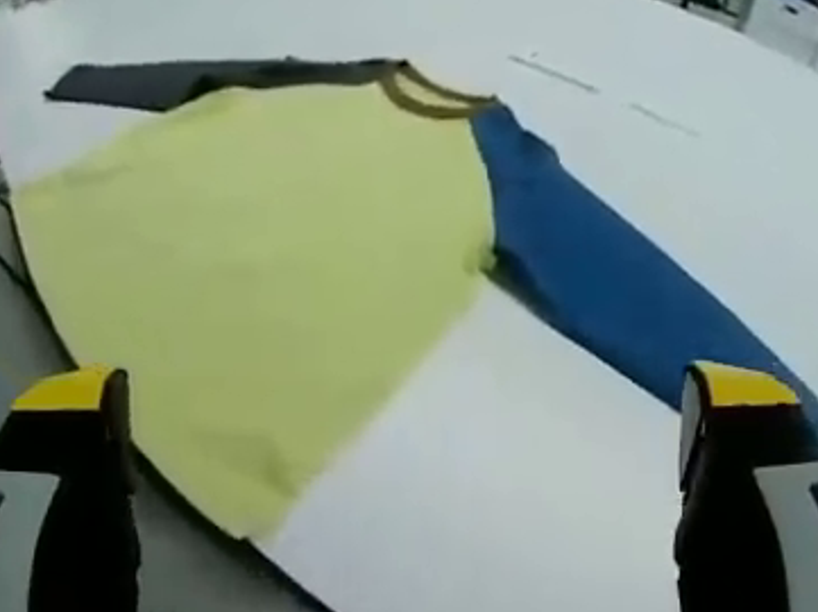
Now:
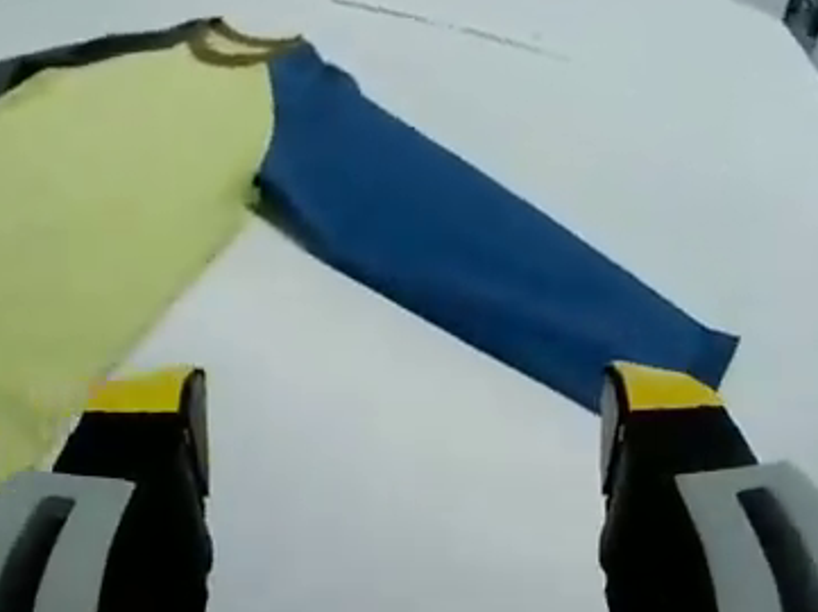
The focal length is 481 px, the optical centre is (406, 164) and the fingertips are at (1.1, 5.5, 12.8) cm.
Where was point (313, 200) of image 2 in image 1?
[548, 274]
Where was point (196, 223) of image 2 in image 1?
[438, 285]
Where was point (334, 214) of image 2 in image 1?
[564, 288]
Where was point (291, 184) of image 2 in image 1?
[527, 257]
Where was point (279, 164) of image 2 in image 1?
[511, 234]
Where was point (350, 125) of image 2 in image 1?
[559, 198]
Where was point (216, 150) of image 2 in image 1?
[441, 210]
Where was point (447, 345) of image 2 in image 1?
[660, 414]
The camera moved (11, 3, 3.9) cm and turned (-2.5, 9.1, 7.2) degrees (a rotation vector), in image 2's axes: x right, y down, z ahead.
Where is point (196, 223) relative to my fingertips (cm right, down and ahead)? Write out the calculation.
Same point in image 1: (438, 285)
Lens distortion: too large to triangulate
Estimated depth ≈ 27.7 cm
Right of the camera ≈ -13.0 cm
Down from the camera ≈ 3.7 cm
From the fingertips = (right, down, depth) − fingertips = (-13.0, 3.7, 27.7) − (1.1, 5.5, 12.8) = (-14.1, -1.8, 14.9) cm
Between the fingers? no
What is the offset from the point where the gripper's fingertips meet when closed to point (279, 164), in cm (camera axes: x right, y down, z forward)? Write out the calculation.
Same point in image 1: (511, 234)
Lens distortion: small
Without the rotation = (511, 234) rotated by (2.5, -9.1, -7.2) degrees = (439, 203)
Disparity in x = 439 − 279 = 160 px
Pixels from centre = 439 − 406 = 33 px
Depth = (focal length × move right − pixels from centre × move ahead) ÷ disparity = (481 × 11 − 33 × 3.9) ÷ 160 = (5291 − 128.7) ÷ 160 = 5162.3 ÷ 160 = 32.3 cm
Right of the camera ≈ -8.7 cm
Down from the camera ≈ 0.0 cm
From the fingertips = (right, down, depth) − fingertips = (-8.7, 0.0, 32.3) − (1.1, 5.5, 12.8) = (-9.8, -5.5, 19.5) cm
Between the fingers? no
